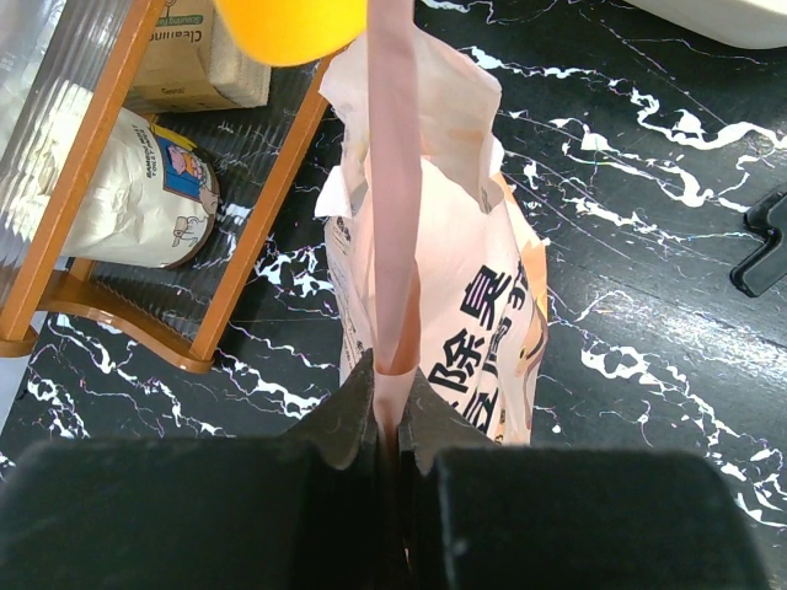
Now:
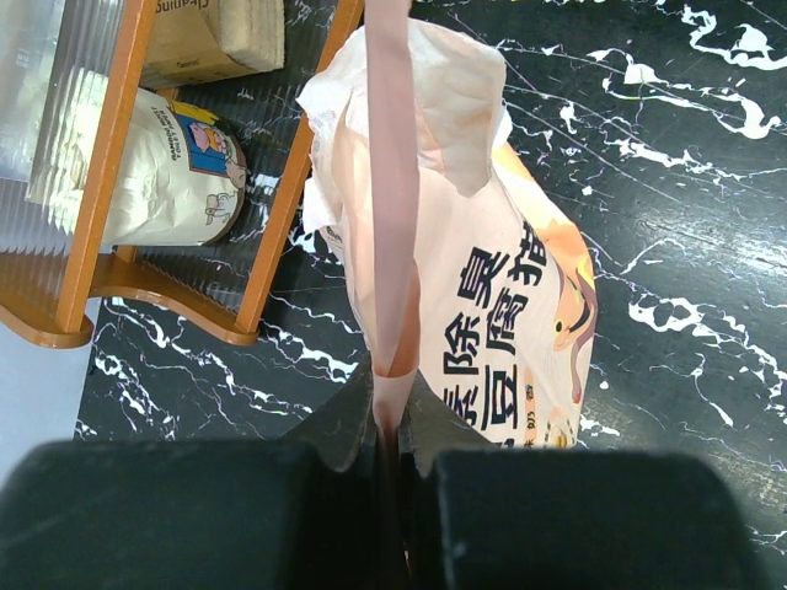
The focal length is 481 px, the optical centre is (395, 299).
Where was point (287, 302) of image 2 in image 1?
[246, 333]
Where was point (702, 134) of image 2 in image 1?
[648, 199]
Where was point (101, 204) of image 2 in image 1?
[68, 210]
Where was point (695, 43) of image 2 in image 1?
[642, 121]
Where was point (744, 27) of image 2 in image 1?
[682, 112]
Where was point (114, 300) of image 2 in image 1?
[60, 320]
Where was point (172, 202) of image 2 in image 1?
[141, 218]
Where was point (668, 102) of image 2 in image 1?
[619, 169]
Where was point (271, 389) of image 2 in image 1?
[220, 421]
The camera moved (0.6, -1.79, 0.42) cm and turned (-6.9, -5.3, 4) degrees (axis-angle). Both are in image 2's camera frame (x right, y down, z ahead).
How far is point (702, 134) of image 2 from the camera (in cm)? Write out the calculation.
Same point in image 1: (648, 199)
Lens distortion: small
Without the rotation = (648, 199) rotated by (6.9, 5.3, -4) degrees = (708, 108)
Shift in y = 108 - 134 = -26 px
Pixels from centre = 108 - 299 = -191 px
Depth = (focal length * move down - pixels from centre * move ahead) / shift = (481 * (-1.79) - (-191) * 0.42) / (-26) = (-860.99 - (-80.22)) / (-26) = -780.77 / (-26) = 30.0 cm
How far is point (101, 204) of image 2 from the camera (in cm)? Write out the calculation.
Same point in image 1: (68, 210)
Lens distortion: small
Without the rotation = (68, 210) rotated by (6.9, 5.3, -4) degrees = (115, 177)
Shift in y = 177 - 204 = -27 px
Pixels from centre = 177 - 299 = -122 px
Depth = (focal length * move down - pixels from centre * move ahead) / shift = (481 * (-1.79) - (-122) * 0.42) / (-27) = (-860.99 - (-51.24)) / (-27) = -809.75 / (-27) = 30.0 cm
